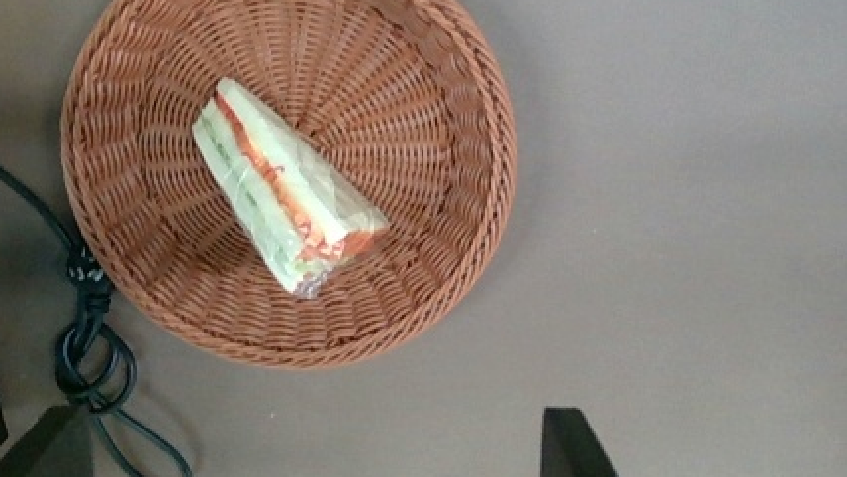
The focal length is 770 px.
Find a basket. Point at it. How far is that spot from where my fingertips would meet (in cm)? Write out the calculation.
Where the fingertips would meet: at (322, 420), depth ≈ 16.3 cm
Basket: at (341, 34), depth ≈ 50.7 cm
Forward = object depth - fingertip depth = 50.7 - 16.3 = 34.4 cm
Right of the fingertips ≈ -1.3 cm
Down from the fingertips ≈ -14.5 cm
Distance = √(forward² + right² + down²) = √(34.4² + (-1.3)² + (-14.5)²) = 37.4 cm
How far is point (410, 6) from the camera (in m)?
0.473
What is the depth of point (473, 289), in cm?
57.1
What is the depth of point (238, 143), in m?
0.478
